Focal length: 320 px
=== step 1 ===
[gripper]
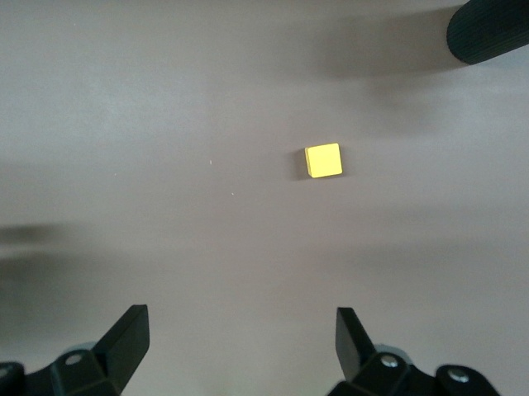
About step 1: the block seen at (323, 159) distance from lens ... 513 mm
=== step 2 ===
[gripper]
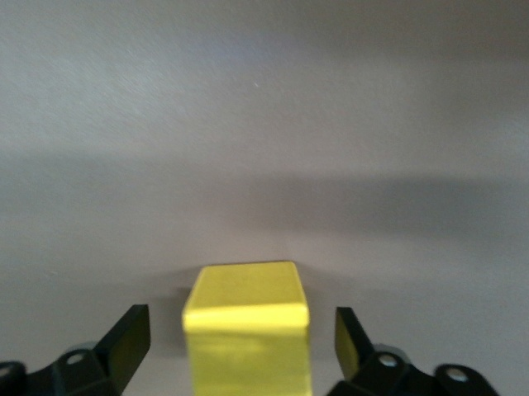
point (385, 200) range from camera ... 169 mm
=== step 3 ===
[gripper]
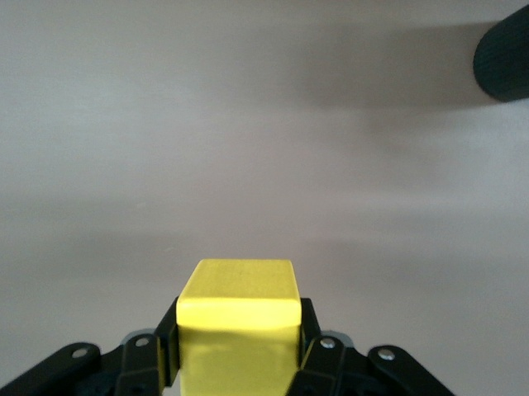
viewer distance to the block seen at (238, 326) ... 138 mm
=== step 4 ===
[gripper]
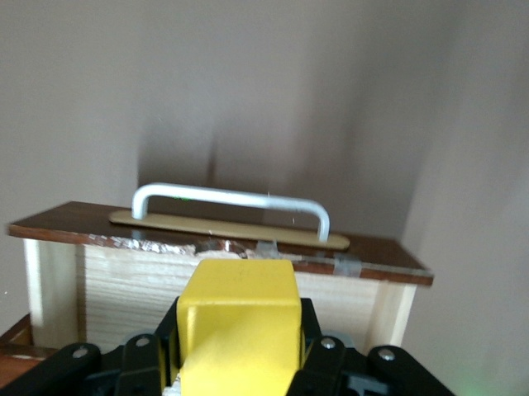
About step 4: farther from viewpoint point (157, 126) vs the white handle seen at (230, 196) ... point (157, 126)
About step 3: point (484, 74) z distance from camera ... 370 mm
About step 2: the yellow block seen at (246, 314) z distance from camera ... 128 mm
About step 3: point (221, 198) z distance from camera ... 413 mm
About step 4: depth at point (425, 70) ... 376 mm
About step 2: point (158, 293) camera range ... 174 mm
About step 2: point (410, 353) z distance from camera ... 185 mm
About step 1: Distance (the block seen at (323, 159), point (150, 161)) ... 302 mm
